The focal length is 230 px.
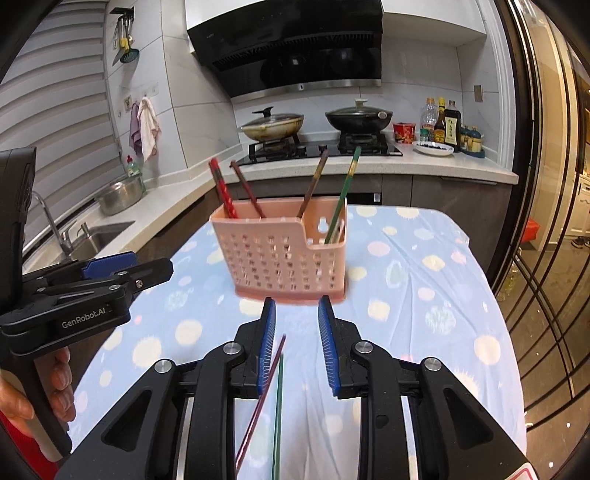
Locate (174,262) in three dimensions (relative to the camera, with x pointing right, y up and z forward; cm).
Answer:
(-29.2, -3.4, 49.6)

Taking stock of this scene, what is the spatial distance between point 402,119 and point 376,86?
0.809ft

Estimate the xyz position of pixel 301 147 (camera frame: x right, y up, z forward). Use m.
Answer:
(0.023, 0.437, 0.929)

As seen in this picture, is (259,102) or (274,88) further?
(259,102)

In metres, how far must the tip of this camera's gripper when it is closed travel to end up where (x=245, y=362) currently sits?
0.057

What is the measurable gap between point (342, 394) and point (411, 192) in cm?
88.0

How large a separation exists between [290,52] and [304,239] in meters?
1.155

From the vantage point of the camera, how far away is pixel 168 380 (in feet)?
0.192

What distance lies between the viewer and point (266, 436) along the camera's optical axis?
0.187m

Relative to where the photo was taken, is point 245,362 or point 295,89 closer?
point 245,362

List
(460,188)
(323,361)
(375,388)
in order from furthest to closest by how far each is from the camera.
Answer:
(460,188) > (323,361) > (375,388)

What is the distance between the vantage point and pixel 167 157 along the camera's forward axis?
0.901 meters

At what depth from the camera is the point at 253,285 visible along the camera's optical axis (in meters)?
0.358

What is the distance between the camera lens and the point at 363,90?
3.433ft

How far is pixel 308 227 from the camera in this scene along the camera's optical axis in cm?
34.3

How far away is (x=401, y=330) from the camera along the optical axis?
0.919 ft

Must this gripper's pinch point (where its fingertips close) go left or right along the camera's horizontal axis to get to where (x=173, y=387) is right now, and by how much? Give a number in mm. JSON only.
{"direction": "left", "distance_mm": 43}

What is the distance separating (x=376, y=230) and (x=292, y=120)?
0.749m

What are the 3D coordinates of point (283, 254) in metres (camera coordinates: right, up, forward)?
(-0.017, -0.008, 0.304)

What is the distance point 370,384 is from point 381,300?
29.2 cm

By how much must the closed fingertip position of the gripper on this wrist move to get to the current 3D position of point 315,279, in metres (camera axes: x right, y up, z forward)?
(0.026, -0.007, 0.193)

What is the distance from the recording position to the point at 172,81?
70.4 cm

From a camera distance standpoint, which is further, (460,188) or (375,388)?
(460,188)

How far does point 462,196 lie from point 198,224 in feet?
3.486

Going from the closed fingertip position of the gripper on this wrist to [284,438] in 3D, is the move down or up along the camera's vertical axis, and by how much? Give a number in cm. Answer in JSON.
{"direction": "down", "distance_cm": 16.9}

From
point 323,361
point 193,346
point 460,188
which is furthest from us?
point 460,188

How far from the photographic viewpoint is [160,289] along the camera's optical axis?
16.31 inches
